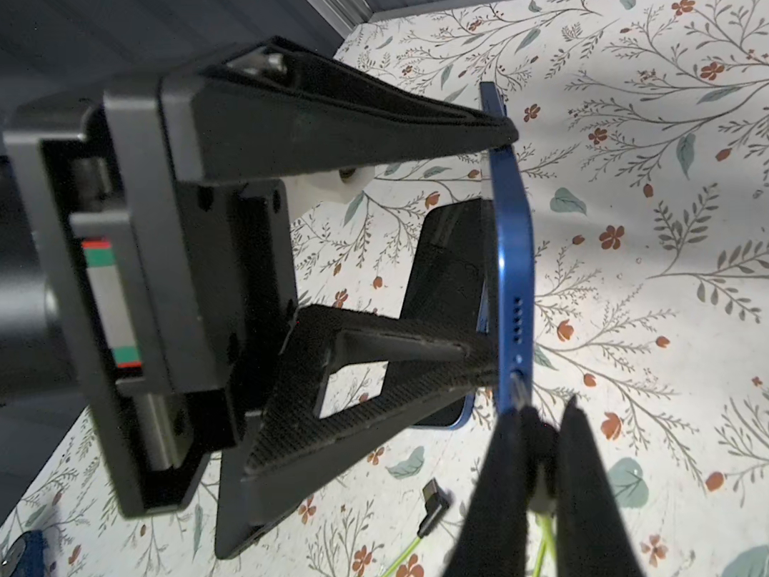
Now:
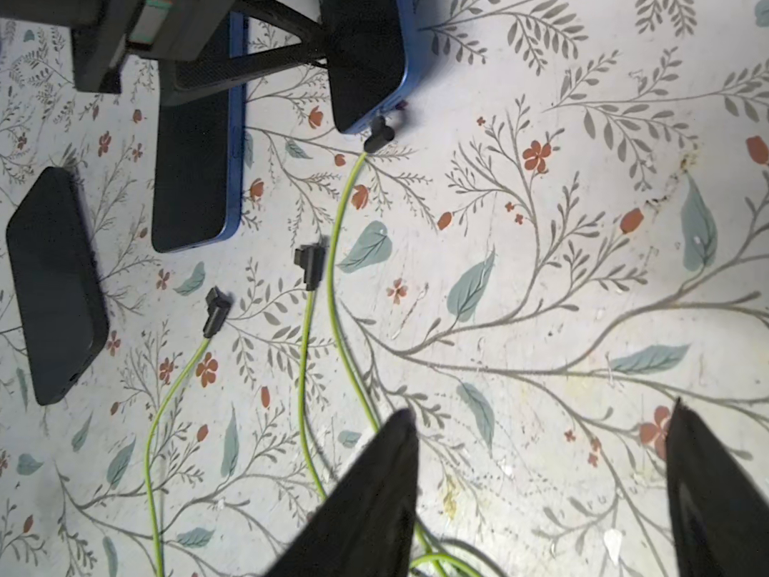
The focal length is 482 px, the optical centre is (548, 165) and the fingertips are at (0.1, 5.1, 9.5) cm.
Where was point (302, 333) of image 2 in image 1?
[532, 567]
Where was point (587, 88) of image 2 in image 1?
out of view
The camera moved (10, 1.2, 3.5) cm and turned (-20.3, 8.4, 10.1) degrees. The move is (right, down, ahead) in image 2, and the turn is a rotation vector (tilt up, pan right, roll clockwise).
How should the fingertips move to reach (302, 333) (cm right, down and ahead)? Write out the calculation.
Same point in image 1: (532, 567)
Lens distortion: small
Corrected for the turn = (532, 567) rotated by (20.3, -8.4, -10.1) degrees = (515, 341)
Disparity in x = 515 − 302 = 213 px
Pixels from centre = 515 − 548 = -33 px
Depth = (focal length × move right − pixels from centre × move ahead) ÷ disparity = (482 × 10 − (-33) × 3.5) ÷ 213 = (4820 − (-115.5)) ÷ 213 = 4935.5 ÷ 213 = 23.2 cm
Right of the camera ≈ -11.8 cm
Down from the camera ≈ 7.6 cm
Offset = (right, down, depth) − fingertips = (-11.8, 7.6, 23.2) − (0.1, 5.1, 9.5) = (-11.9, 2.5, 13.7) cm
Between the fingers? no
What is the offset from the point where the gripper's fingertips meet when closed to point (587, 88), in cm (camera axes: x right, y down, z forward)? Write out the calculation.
Same point in image 1: out of view, so can't triangulate
Depth by eye ≈ 20.0 cm
Right of the camera ≈ 1.6 cm
Down from the camera ≈ -3.0 cm
Offset = (right, down, depth) − fingertips = (1.6, -3.0, 20.0) − (0.1, 5.1, 9.5) = (1.5, -8.1, 10.5) cm
Between the fingers? no
